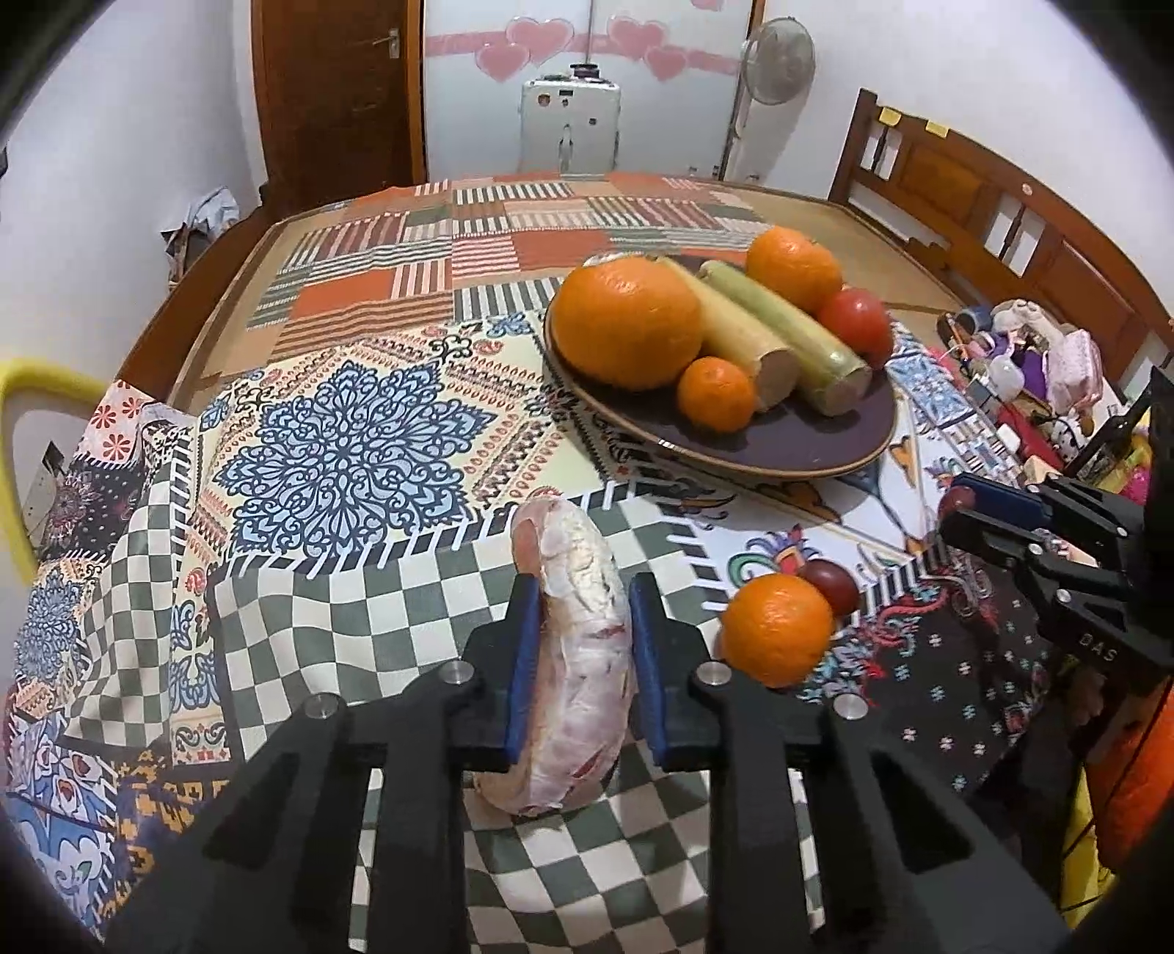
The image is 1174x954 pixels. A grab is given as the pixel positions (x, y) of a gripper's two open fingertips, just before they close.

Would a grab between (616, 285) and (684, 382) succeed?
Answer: Yes

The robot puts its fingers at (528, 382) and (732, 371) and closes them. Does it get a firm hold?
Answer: No

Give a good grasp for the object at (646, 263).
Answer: [[536, 329], [715, 324]]

